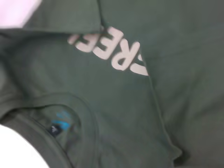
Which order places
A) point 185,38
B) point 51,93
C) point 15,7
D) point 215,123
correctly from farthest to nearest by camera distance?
point 15,7
point 51,93
point 185,38
point 215,123

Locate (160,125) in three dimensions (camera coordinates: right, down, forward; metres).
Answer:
(0.056, 0.049, 0.256)

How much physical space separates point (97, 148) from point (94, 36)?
183 mm

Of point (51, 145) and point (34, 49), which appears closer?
point (51, 145)

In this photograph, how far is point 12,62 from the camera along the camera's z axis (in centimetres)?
41.7

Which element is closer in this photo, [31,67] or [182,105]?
[182,105]

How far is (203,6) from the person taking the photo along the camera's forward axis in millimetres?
293

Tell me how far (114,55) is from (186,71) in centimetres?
11.2

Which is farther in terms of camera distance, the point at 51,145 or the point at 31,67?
the point at 31,67

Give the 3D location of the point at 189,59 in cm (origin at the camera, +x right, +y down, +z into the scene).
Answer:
(9.6, -3.1, 27.3)

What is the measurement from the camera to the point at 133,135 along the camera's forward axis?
26.4cm

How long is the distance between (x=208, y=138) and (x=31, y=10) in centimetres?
41.8

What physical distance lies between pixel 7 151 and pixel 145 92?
0.23m

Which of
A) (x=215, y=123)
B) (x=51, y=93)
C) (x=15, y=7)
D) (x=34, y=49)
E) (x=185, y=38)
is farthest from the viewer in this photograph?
(x=15, y=7)

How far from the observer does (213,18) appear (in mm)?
281

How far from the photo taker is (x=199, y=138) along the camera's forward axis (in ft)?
0.76

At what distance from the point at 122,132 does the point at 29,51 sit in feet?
0.84

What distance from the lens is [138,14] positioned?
33.4cm

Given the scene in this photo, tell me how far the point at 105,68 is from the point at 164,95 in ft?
0.34

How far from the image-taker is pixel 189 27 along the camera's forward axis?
0.29 m

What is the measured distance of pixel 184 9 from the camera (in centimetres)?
30.3

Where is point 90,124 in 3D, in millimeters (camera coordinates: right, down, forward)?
(-33, 56, 295)

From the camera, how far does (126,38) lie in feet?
1.08
